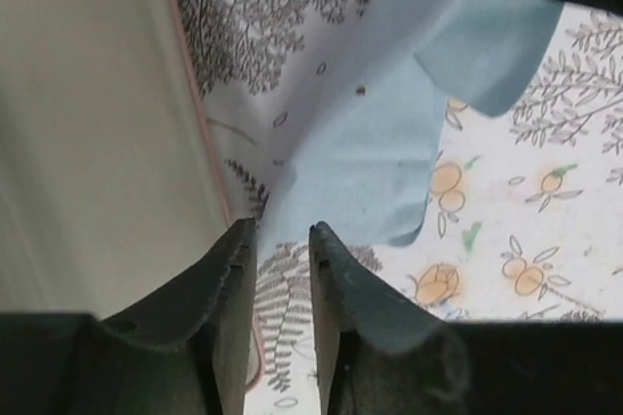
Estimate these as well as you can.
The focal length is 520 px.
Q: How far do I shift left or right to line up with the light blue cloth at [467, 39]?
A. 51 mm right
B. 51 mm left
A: A
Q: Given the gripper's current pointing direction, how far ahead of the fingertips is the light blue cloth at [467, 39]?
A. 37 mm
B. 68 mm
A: A
